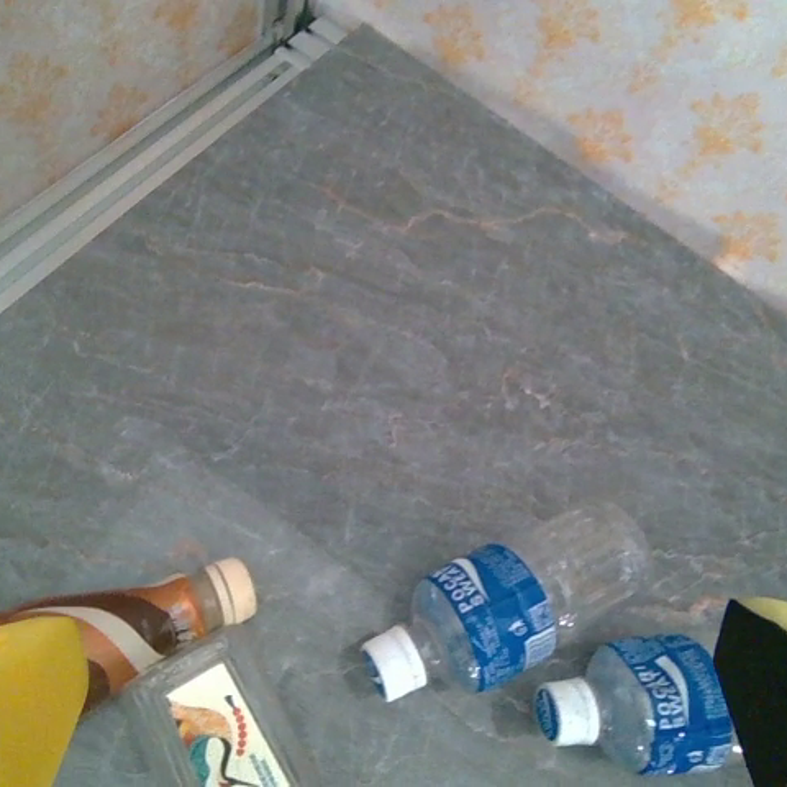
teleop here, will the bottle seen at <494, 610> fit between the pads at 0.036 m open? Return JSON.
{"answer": false}

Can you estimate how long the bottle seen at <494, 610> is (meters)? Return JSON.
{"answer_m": 0.161}

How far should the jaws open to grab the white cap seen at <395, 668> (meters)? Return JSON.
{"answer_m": 0.025}

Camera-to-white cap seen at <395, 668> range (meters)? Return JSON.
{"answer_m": 0.304}

